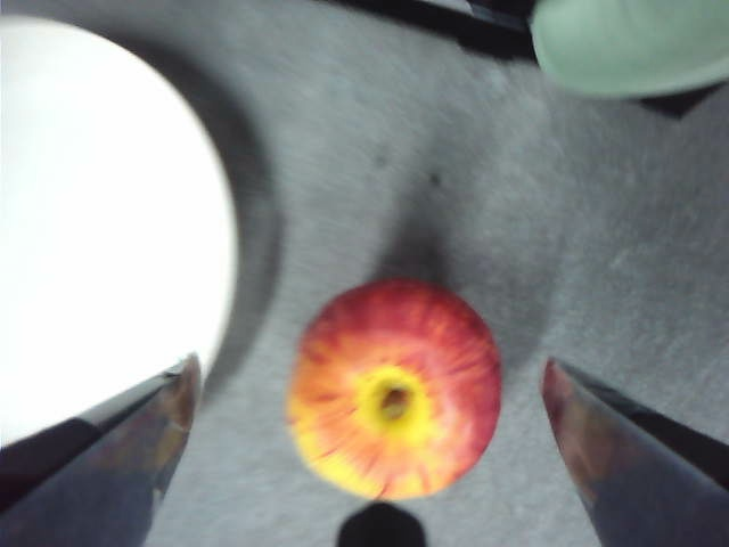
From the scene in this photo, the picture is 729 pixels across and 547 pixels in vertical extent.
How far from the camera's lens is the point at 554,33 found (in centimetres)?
16.9

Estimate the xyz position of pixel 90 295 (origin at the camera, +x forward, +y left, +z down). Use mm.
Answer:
(224, 123, 10)

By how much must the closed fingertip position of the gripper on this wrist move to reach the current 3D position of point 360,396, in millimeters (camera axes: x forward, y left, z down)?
(18, 4, 11)

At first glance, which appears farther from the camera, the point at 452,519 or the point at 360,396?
the point at 452,519

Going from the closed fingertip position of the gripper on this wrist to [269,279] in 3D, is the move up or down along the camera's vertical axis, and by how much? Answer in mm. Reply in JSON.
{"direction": "up", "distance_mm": 23}

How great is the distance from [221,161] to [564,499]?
20.0 centimetres

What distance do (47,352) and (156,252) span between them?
0.066 m

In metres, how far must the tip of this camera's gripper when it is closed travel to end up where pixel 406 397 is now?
0.025

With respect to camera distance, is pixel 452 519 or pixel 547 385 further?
pixel 452 519

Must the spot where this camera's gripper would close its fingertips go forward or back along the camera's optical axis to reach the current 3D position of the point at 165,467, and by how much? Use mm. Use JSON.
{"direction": "back", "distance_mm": 20}

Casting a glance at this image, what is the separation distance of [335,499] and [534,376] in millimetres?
96

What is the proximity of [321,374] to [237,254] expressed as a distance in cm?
9.2

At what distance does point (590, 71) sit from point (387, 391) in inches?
4.19

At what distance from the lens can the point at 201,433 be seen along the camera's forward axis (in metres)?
0.223

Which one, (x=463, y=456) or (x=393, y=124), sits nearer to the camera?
(x=463, y=456)

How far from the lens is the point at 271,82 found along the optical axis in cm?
22.5

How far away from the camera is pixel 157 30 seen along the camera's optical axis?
0.233m

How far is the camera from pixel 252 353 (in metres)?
0.221

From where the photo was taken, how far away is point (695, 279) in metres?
0.200

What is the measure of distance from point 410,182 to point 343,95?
48mm

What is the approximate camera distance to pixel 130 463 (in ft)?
0.325

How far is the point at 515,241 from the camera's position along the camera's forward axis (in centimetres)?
20.9

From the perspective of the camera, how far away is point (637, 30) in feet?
0.426

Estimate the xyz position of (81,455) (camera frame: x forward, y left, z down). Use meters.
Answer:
(0.085, 0.048, 0.030)

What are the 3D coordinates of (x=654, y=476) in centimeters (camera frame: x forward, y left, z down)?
(9.1, -5.0, 3.6)
